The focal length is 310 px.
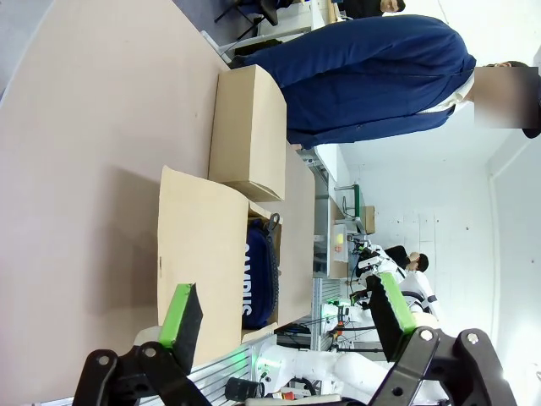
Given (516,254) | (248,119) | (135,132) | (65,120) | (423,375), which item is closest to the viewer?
(423,375)

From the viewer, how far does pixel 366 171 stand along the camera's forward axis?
398.0 centimetres

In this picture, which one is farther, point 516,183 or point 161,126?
point 516,183

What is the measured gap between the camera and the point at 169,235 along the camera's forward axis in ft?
1.098

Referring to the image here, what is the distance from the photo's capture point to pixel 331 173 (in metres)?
1.909

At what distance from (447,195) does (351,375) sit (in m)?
3.383

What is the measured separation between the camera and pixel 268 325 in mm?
603

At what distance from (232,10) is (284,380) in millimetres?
2555

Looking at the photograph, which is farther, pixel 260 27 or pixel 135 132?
pixel 260 27

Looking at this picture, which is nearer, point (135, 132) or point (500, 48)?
point (135, 132)

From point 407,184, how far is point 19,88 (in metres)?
4.060

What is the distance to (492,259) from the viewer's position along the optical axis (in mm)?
3064

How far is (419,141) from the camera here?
3332 millimetres

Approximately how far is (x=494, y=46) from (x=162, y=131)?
3.060 m

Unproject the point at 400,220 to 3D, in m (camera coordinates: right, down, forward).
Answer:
(1.648, 0.163, 3.658)

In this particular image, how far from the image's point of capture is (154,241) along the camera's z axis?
41.8 centimetres

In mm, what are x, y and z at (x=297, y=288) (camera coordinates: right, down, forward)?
(93, 280, 1042)

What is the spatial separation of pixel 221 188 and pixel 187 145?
0.394 ft

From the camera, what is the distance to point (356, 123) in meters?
0.825

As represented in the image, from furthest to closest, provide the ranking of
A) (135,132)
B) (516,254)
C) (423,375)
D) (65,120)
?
1. (516,254)
2. (135,132)
3. (65,120)
4. (423,375)

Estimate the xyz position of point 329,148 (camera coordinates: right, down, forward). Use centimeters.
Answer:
(36.5, -36.5, 185.4)

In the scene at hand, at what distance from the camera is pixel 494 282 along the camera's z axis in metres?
2.977

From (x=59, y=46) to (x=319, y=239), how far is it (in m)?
2.057
